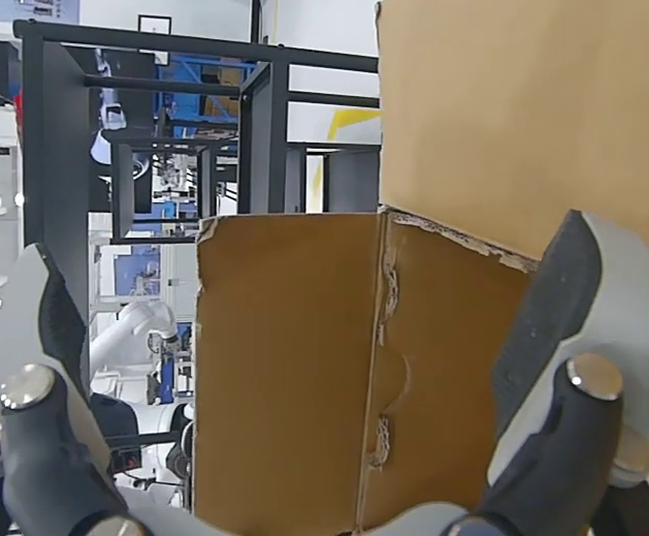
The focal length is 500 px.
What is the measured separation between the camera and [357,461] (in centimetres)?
36.0

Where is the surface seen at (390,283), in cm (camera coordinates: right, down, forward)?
(4.0, 1.3, 31.7)

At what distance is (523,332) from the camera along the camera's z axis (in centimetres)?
9.3

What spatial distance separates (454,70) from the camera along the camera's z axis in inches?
7.49

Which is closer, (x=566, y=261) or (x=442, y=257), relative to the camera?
(x=566, y=261)

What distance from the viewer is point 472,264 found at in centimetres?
32.6

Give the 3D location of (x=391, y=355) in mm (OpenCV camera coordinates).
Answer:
(42, 59, 335)

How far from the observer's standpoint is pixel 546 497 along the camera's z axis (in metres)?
0.07

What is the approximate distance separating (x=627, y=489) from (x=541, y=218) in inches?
3.71

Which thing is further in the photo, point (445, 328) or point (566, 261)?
point (445, 328)

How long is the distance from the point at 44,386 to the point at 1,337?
0.02m

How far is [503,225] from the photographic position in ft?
0.59

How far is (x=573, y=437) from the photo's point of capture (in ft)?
0.23

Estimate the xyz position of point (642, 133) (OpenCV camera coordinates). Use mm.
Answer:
(78, -31, 117)

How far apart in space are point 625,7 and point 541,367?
9.3 centimetres

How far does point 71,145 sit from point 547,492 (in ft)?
2.84

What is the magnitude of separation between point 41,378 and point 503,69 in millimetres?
157

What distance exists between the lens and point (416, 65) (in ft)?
0.73

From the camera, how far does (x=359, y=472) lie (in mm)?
362

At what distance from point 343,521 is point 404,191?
0.784 ft
